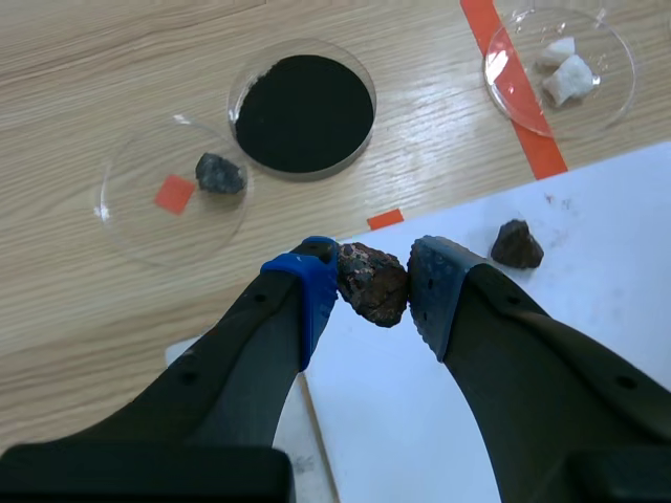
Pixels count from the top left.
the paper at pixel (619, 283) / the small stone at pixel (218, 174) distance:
23.1 cm
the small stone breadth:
2.1 cm
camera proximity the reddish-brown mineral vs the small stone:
the reddish-brown mineral
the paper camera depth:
22.6 cm
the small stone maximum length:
2.9 cm
